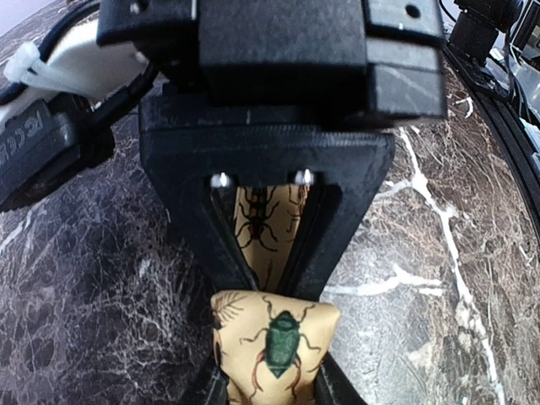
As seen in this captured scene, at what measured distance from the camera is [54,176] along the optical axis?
0.253 ft

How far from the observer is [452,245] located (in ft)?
0.461

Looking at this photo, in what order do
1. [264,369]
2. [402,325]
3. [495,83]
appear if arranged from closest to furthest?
1. [264,369]
2. [402,325]
3. [495,83]

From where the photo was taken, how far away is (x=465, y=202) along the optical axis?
159 mm

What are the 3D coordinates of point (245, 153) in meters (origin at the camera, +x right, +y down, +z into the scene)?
(-0.004, -0.012, 0.067)

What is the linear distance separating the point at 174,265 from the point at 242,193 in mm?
45

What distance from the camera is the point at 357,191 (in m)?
0.073

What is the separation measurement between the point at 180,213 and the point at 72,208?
0.331 ft

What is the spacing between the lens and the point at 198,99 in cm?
6.4

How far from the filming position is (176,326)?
10.8 centimetres

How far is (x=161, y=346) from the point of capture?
0.102 meters

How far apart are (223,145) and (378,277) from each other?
0.101 m

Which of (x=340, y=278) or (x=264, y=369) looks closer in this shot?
(x=264, y=369)

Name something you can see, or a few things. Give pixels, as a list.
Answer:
- tie (274,338)

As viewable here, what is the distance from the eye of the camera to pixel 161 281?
0.118m

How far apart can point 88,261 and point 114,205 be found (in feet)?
0.109

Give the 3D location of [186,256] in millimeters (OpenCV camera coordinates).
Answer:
(-35, 24, 126)

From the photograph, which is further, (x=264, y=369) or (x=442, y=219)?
(x=442, y=219)
